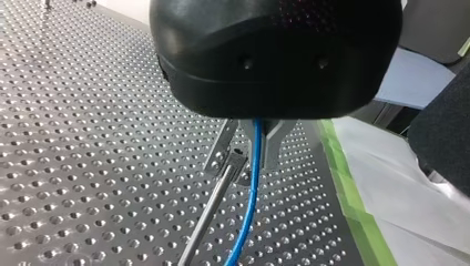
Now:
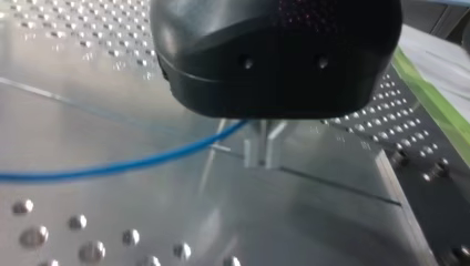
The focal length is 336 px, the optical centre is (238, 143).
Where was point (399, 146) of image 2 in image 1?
out of view
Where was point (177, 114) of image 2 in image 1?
out of view
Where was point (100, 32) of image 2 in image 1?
[39, 218]
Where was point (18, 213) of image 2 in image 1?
out of view
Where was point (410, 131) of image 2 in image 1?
out of view
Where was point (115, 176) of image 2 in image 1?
out of view
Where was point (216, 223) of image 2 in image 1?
out of view
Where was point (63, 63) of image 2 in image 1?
out of view
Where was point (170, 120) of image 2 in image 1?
out of view
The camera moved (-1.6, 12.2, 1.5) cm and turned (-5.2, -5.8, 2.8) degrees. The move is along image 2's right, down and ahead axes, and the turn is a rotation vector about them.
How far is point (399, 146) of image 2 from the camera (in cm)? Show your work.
In image 1: out of view, so can't triangulate
Estimated depth ≈ 26.0 cm
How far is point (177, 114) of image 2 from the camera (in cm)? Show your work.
In image 1: out of view, so can't triangulate
Estimated depth ≈ 20.1 cm
